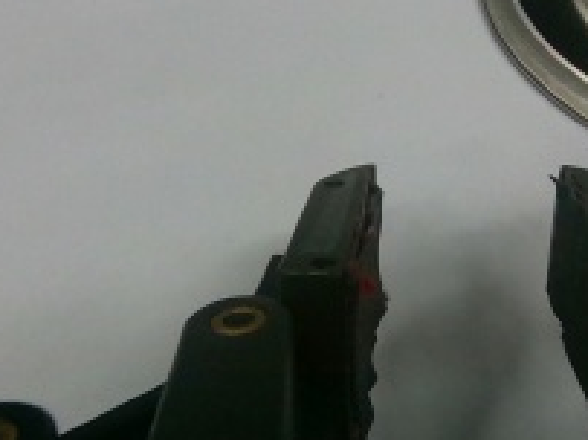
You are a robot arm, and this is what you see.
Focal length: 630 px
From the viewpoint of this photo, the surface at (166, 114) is 16 centimetres away.
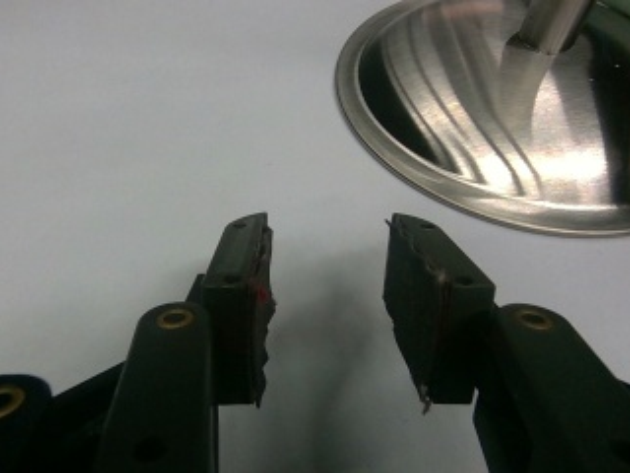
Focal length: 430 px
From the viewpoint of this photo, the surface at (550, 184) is 14 centimetres away.
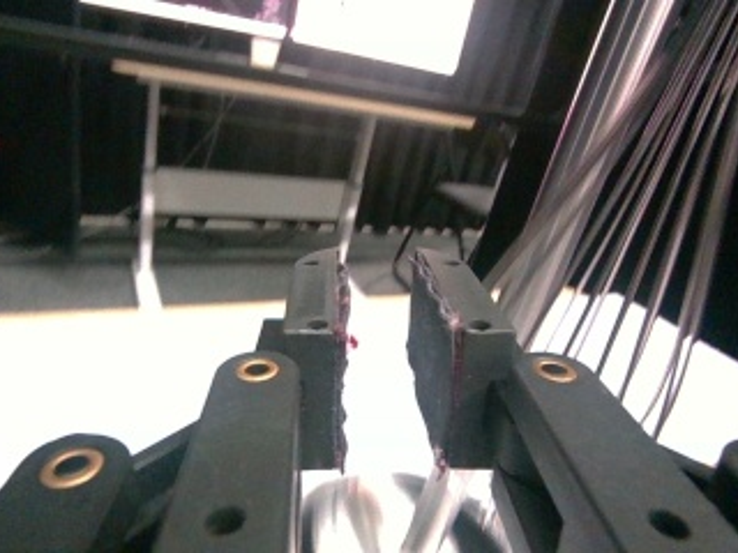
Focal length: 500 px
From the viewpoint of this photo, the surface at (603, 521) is 5 centimetres away.
